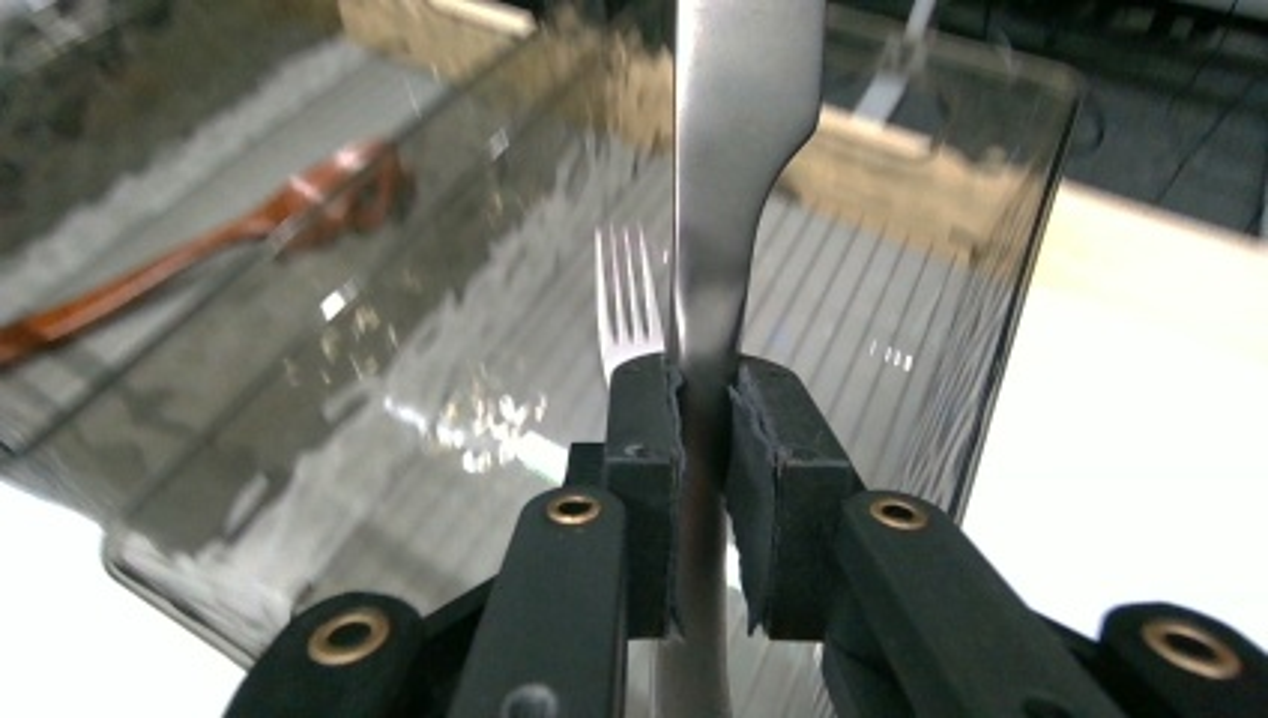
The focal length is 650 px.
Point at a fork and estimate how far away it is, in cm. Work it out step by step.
Location: (632, 336)
Endpoints: (599, 305), (655, 301)
Size in pixels = sqrt((655 - 599)^2 + (305 - 301)^2) = 56 px
Real size: about 2.3 cm
Distance = focal length * real size / size in pixels = 650 * 2.3 / 56 = 26.7 cm
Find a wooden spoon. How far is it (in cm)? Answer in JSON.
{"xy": [336, 198], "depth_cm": 19.0}
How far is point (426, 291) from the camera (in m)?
0.245
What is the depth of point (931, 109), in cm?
24.5
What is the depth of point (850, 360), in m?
0.242
